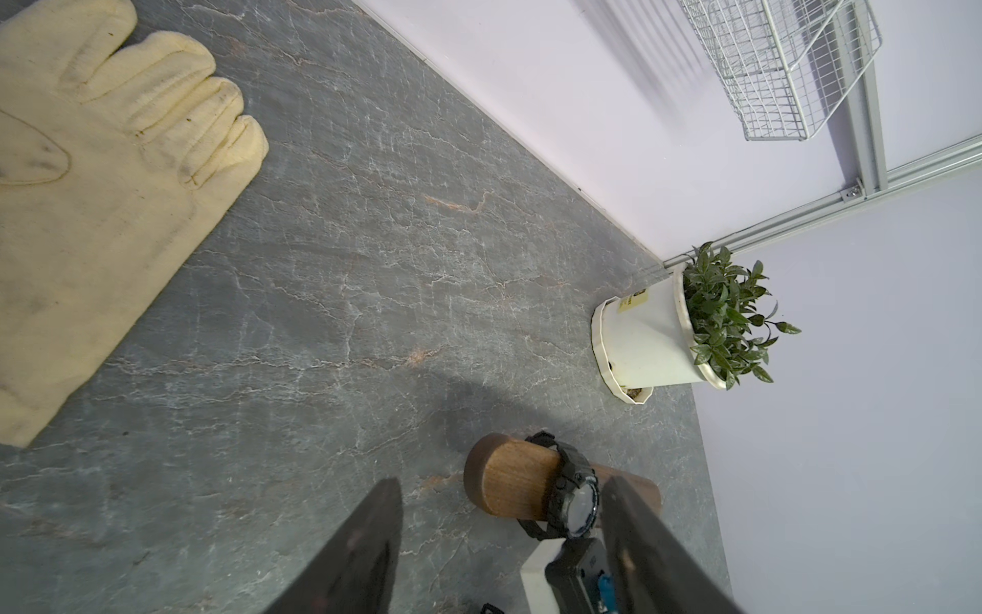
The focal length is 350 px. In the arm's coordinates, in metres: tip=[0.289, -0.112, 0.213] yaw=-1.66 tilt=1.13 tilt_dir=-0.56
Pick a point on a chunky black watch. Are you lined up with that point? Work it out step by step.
Chunky black watch: pixel (574, 495)
Spot straight below the gripper: (285, 494)
Gap right in the picture ≈ 0.167 m
Gap up in the picture ≈ -0.002 m
Picture right, in the arm's axes = (cos(yaw), sin(yaw)) = (cos(-1.66), sin(-1.66)) = (-0.089, -0.996)
Picture up, in the arm's axes = (-sin(yaw), cos(yaw)) = (0.996, -0.089)
Move = gap right × picture right + gap up × picture up = 0.167 × (-0.089, -0.996) + (-0.002) × (0.996, -0.089) = (-0.017, -0.166) m
Goal = tip + move = (0.289, -0.112) + (-0.017, -0.166) = (0.272, -0.278) m
Distance to move = √((-0.017)² + (-0.166)²) = 0.167 m
Lined up (within 0.02 m)? 0.167 ≥ 0.02, so no
